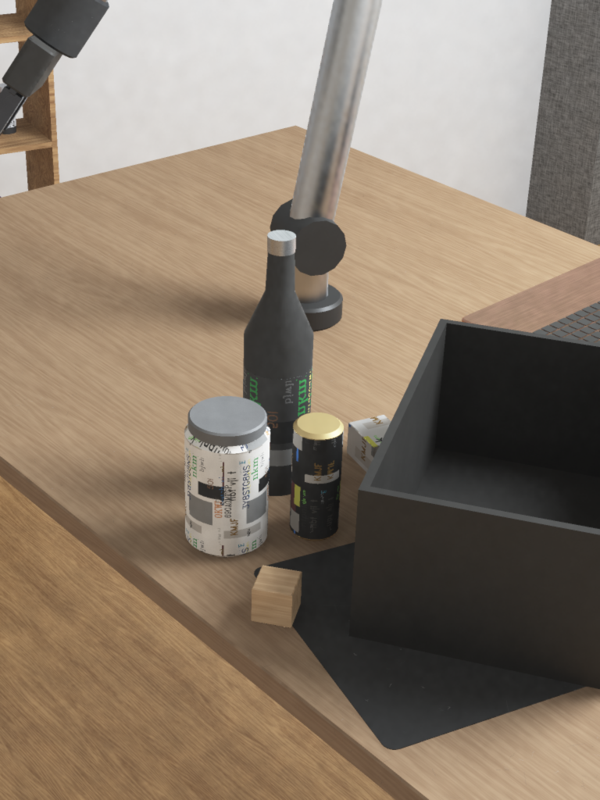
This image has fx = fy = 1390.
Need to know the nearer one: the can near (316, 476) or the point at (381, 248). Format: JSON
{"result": "can near (316, 476)"}
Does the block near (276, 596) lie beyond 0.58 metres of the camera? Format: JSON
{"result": true}
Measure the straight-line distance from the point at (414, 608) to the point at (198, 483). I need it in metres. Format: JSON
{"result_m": 0.26}
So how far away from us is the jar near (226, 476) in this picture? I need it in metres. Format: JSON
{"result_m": 1.41}
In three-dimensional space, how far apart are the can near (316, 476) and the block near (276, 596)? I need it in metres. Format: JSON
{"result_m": 0.16}
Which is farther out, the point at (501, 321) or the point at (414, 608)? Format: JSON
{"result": "point at (501, 321)"}
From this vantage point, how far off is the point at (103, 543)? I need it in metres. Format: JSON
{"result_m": 1.49}
